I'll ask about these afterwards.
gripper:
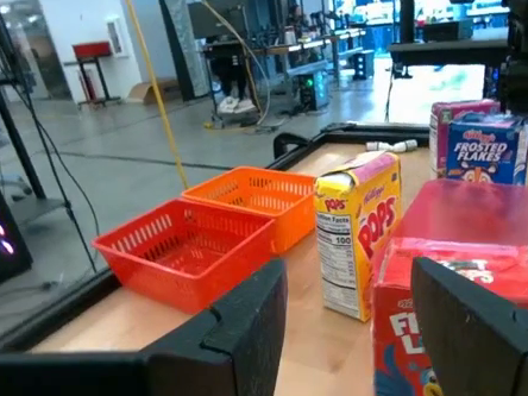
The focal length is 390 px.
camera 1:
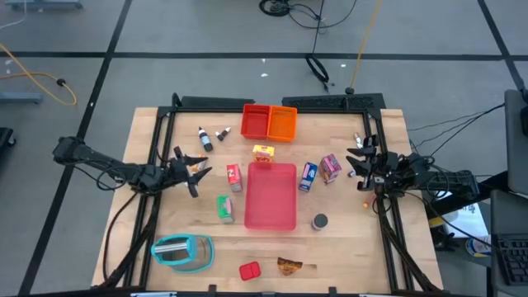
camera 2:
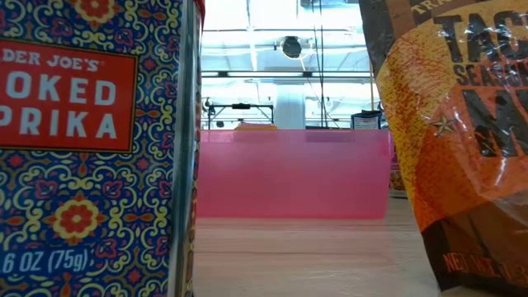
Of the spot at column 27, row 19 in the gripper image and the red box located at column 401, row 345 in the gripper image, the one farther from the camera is the spot at column 27, row 19 in the gripper image.
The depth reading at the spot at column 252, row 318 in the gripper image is 0.2 ft.
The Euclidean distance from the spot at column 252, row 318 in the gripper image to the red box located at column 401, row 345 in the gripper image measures 0.4 ft.
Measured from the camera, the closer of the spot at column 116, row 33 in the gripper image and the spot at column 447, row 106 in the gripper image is the spot at column 447, row 106 in the gripper image.
